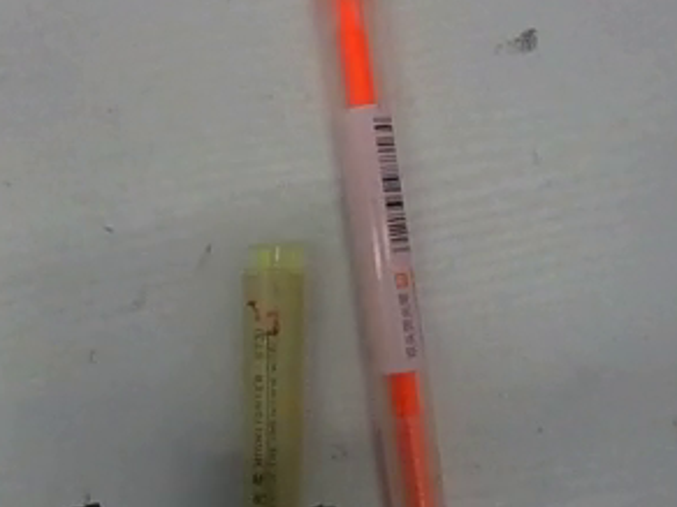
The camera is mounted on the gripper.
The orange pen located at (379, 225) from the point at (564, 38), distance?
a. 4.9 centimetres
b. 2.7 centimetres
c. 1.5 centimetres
a. 4.9 centimetres
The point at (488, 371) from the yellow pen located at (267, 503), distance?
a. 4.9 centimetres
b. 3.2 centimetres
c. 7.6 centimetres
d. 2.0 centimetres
a. 4.9 centimetres
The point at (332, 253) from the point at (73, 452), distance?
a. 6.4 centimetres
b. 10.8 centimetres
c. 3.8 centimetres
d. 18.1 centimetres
a. 6.4 centimetres
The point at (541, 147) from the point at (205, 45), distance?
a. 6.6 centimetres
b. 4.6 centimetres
a. 6.6 centimetres
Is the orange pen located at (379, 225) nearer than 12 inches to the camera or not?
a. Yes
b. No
a. Yes
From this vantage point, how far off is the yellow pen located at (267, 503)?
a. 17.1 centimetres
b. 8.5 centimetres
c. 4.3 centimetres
a. 17.1 centimetres
